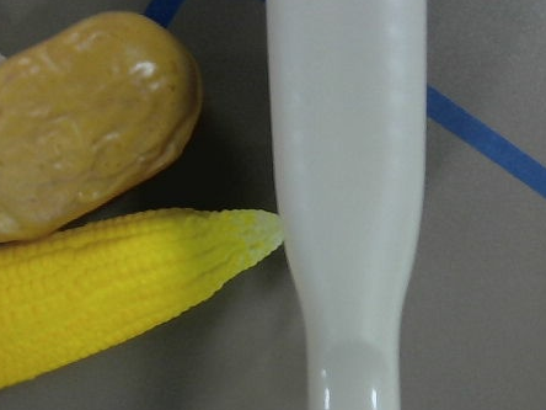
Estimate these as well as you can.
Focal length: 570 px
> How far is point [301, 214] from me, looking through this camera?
About 13.1 centimetres.
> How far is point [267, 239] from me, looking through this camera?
About 20.8 centimetres.
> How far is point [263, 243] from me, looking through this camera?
About 20.7 centimetres.
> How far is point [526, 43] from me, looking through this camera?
About 22.4 centimetres.
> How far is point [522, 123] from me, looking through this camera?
About 22.7 centimetres.
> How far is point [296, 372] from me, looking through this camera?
About 23.8 centimetres.
